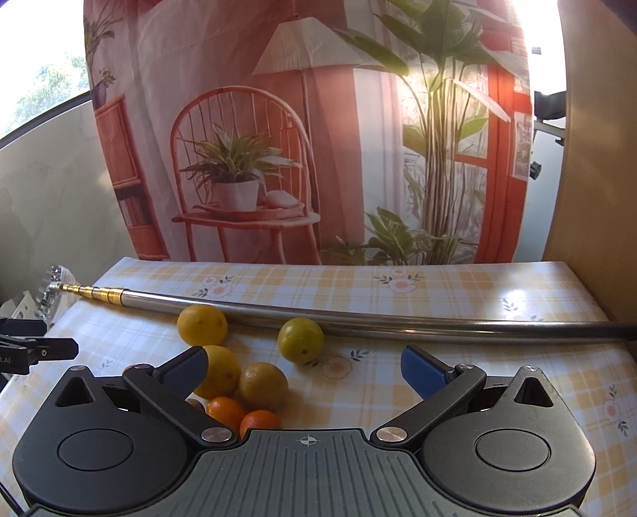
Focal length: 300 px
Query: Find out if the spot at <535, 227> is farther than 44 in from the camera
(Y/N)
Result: N
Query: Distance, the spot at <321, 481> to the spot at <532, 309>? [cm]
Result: Approximately 40.5 cm
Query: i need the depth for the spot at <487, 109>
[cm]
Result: Approximately 44.9 cm
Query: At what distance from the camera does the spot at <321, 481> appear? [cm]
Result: Approximately 4.5 cm
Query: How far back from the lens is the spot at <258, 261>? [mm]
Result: Approximately 856 mm
